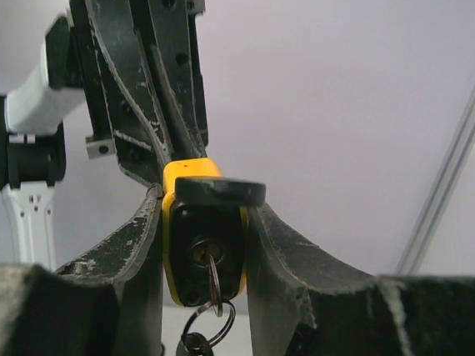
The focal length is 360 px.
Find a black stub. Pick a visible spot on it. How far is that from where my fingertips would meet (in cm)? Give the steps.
Where the fingertips would meet: pixel (209, 196), depth ≈ 14.9 cm
Black stub: pixel (201, 191), depth ≈ 10.8 cm
Forward = object depth - fingertip depth = 10.8 - 14.9 = -4.1 cm
Right of the fingertips ≈ -0.2 cm
Down from the fingertips ≈ -0.6 cm
Total distance = sqrt(forward^2 + right^2 + down^2) = sqrt((-4.1)^2 + (-0.2)^2 + (-0.6)^2) = 4.1 cm
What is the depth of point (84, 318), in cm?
3.1
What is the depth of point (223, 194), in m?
0.11
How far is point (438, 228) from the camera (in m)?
0.82
